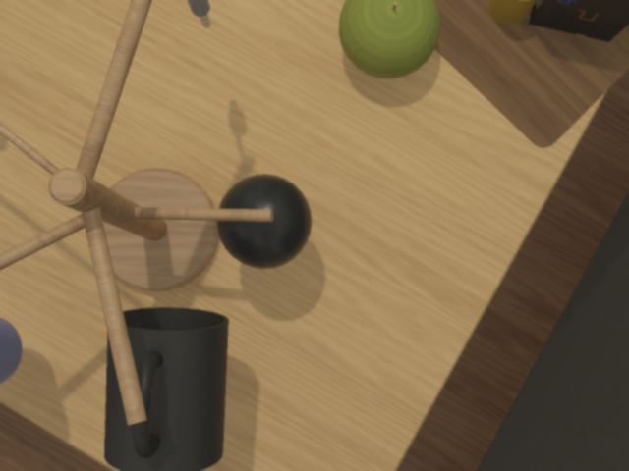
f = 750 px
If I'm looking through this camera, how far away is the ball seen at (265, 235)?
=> Around 49.3 cm
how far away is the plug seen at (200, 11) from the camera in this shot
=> Around 48.9 cm
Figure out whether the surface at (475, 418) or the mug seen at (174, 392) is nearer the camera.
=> The mug seen at (174, 392)
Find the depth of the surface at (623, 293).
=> Around 118.9 cm
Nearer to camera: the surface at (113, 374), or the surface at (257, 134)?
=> The surface at (113, 374)
